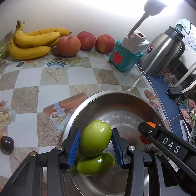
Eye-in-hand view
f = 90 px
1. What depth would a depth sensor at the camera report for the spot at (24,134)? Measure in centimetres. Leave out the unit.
11
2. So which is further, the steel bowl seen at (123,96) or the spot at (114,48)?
spot at (114,48)
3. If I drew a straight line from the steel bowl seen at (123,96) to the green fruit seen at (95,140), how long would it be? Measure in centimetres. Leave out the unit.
12
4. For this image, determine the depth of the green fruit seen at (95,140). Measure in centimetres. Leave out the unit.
9
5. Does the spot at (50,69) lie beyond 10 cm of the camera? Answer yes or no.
yes
